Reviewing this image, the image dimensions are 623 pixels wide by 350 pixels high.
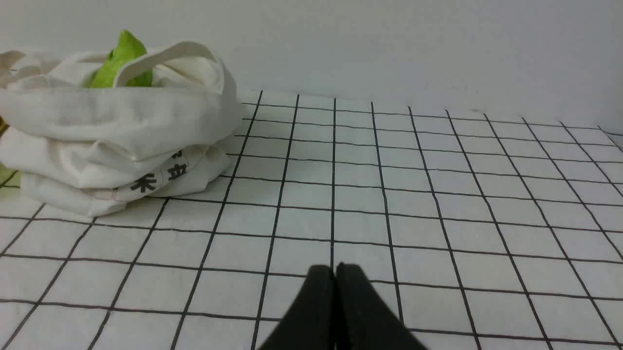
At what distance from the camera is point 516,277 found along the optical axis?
33.8cm

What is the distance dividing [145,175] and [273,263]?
0.397 feet

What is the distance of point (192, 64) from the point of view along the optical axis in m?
0.401

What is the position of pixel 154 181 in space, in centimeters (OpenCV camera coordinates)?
(-12.4, 0.2, 34.9)

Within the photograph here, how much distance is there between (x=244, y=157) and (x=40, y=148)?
17.4cm

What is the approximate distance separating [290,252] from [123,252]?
0.389 ft

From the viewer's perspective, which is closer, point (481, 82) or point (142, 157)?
point (142, 157)

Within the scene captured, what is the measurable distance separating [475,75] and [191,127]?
1.261 feet

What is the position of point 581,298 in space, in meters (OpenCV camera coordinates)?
(0.202, 0.089, 0.330)

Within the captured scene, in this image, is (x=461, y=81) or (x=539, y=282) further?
(x=461, y=81)

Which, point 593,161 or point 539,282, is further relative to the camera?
point 593,161

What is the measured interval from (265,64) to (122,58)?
22.4 centimetres

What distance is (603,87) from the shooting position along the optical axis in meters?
0.568

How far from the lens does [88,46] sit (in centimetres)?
55.3

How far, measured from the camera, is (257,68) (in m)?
0.562

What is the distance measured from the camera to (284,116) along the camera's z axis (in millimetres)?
517

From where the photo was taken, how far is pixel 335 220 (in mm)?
371

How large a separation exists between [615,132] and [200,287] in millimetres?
591

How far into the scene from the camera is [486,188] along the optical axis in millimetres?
442

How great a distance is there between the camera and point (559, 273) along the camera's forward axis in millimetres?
350

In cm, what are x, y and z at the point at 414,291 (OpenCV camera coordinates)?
(7.4, 8.1, 31.7)
